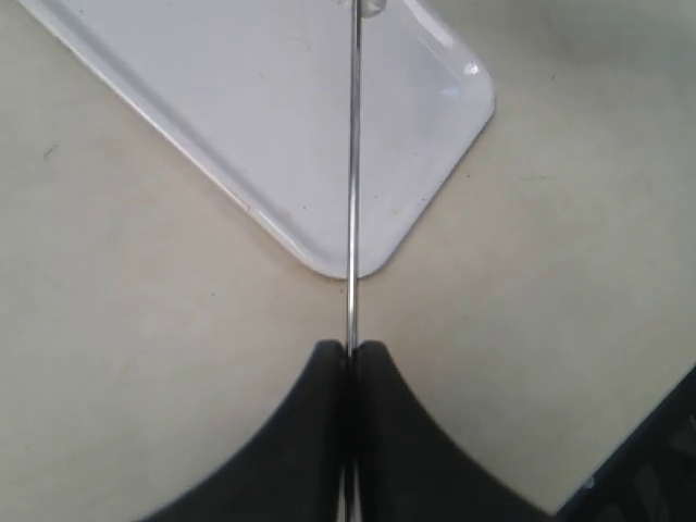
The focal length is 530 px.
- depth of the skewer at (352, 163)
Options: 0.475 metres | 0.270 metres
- 0.270 metres
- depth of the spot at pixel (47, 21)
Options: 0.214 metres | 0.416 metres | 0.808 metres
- 0.214 metres
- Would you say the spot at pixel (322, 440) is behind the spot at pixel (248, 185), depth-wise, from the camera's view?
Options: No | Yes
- No
